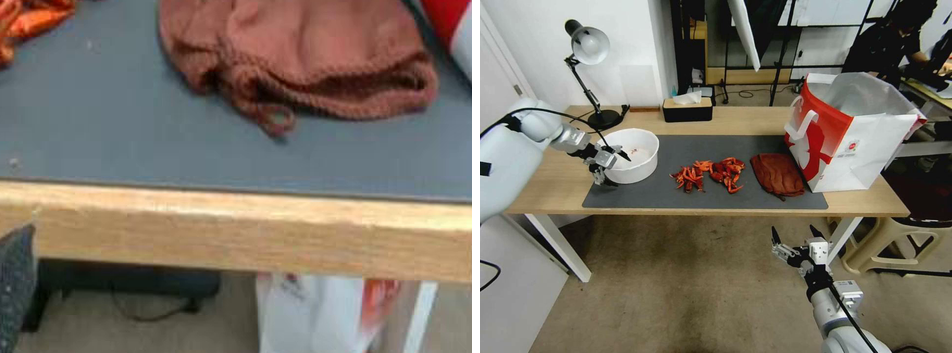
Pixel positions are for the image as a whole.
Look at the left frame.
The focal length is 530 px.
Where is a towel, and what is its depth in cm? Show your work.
Location: (293, 36)
Edges: (156, 19), (427, 48)
Apparent span = sqrt((427 - 156)**2 + (48 - 19)**2) = 273 px
Real span ~ 15.9 cm
Depth = focal length * real span / apparent span = 530 * 15.9 / 273 = 30.9 cm
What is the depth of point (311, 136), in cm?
25.1
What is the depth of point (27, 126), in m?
0.26
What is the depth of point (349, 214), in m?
0.21
